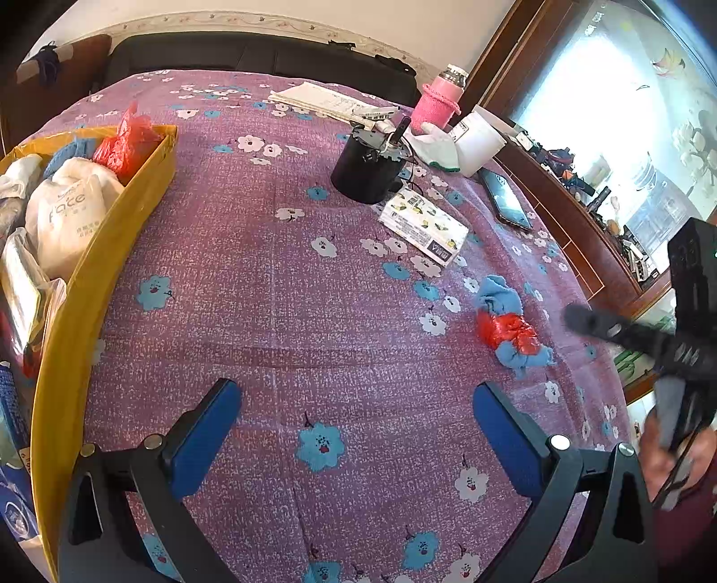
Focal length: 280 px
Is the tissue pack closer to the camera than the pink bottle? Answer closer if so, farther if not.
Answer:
closer
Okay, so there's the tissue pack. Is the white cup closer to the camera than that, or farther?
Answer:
farther
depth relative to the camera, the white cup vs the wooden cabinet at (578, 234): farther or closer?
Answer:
closer
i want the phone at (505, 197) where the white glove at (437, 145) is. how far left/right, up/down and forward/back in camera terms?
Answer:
136mm left, 60mm up and 40mm back
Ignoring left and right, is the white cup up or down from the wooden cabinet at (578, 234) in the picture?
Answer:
up
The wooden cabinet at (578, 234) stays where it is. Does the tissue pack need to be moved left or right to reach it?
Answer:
right
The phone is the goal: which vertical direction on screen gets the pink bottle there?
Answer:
down
